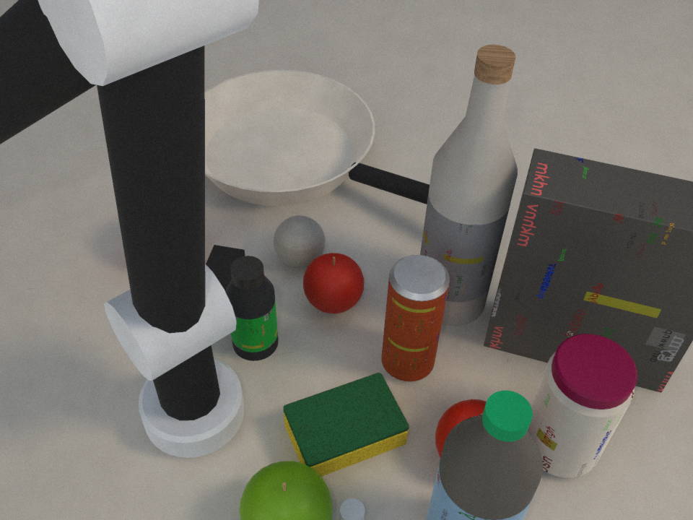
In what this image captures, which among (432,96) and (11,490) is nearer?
(11,490)

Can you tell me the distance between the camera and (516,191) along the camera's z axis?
3.079 ft

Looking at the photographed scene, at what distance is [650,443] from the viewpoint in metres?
0.711

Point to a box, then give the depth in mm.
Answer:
[598, 264], 653 mm

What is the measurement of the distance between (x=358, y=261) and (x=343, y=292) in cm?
9.6

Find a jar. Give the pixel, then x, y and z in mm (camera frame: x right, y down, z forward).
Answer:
(581, 403), at (184, 112, 599)

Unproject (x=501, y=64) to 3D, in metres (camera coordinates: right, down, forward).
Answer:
(0.120, -0.151, 0.590)

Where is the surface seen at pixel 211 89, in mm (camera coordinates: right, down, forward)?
(-175, -220, 991)

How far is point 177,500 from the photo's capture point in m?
0.664

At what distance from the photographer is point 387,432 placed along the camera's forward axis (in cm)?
67.6

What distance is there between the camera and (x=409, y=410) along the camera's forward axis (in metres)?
0.729

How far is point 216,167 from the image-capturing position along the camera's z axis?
950 millimetres

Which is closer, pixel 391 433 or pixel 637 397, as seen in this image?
pixel 391 433

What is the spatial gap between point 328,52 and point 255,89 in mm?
166

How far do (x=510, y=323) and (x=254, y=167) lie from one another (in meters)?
0.388

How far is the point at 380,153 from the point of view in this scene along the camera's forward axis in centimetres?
98.1

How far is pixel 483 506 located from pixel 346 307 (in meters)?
0.304

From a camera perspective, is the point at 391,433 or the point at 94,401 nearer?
the point at 391,433

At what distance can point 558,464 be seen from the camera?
0.665 meters
